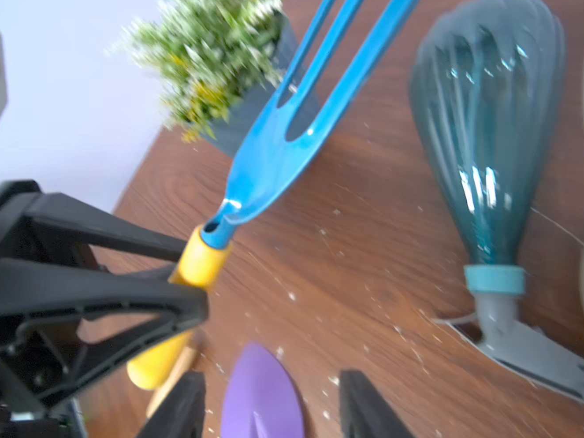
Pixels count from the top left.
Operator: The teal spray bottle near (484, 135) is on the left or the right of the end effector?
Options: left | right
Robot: right
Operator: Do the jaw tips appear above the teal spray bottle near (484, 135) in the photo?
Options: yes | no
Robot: no
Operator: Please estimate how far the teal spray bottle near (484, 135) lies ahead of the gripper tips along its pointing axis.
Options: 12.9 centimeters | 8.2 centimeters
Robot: 12.9 centimeters
